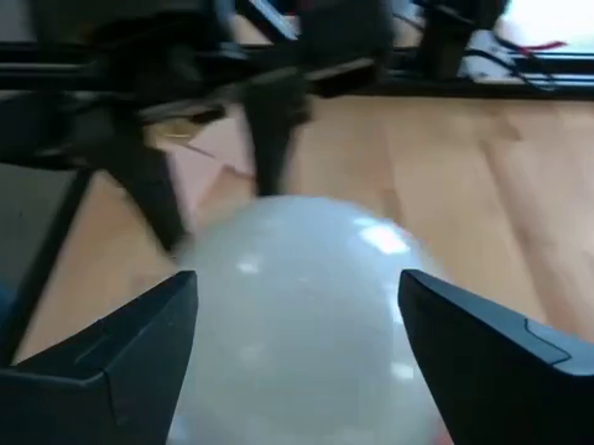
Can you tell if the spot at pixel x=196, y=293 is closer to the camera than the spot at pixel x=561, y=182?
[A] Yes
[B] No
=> A
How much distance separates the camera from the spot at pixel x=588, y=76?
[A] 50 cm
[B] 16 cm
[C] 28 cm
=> A
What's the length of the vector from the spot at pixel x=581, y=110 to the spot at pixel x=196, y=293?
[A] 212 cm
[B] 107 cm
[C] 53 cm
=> C
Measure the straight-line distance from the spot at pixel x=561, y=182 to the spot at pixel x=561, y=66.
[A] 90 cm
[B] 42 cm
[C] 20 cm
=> C
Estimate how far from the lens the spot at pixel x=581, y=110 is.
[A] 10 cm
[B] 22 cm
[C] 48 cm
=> C
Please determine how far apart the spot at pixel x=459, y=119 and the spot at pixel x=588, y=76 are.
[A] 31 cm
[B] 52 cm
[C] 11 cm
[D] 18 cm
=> D
